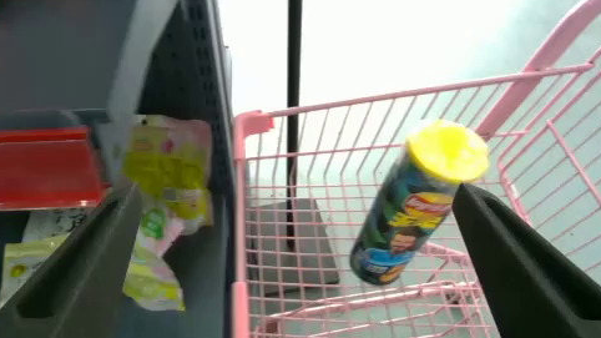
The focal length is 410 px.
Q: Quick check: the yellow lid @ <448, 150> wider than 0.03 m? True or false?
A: True.
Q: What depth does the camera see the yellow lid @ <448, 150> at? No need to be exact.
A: 0.31 m.
